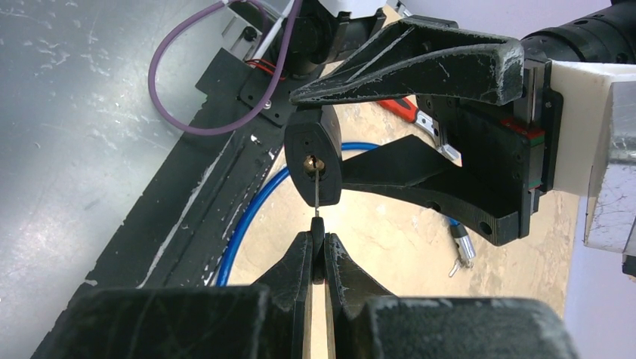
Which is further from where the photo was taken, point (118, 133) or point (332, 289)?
point (118, 133)

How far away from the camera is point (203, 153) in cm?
38.8

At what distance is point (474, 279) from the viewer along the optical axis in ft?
1.874

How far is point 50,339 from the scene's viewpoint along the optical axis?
30.0cm

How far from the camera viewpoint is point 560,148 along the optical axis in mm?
137

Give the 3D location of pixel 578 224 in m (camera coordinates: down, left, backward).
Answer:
(0.107, -0.621, -0.759)

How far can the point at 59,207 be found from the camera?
31.9 centimetres

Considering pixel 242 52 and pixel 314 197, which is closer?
pixel 314 197

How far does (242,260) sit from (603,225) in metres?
0.359

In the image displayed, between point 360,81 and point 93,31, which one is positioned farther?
point 93,31

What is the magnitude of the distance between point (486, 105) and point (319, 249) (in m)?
0.112

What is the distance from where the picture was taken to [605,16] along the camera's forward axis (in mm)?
164

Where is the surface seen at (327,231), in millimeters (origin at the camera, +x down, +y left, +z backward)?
(72, -13, -454)

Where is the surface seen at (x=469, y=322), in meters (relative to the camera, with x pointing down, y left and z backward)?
(0.014, -0.015, -0.031)

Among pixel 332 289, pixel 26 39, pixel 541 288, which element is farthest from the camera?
pixel 541 288

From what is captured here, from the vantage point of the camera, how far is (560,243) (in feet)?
2.332

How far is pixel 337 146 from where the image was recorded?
192mm

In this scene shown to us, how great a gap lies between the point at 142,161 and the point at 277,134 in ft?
0.538

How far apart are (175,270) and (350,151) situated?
0.282 metres

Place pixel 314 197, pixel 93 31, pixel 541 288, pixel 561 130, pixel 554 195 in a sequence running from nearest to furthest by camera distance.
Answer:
1. pixel 561 130
2. pixel 314 197
3. pixel 93 31
4. pixel 541 288
5. pixel 554 195

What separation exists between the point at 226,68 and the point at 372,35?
185 mm

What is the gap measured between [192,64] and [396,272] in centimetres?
40.3

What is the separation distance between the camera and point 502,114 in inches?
5.96
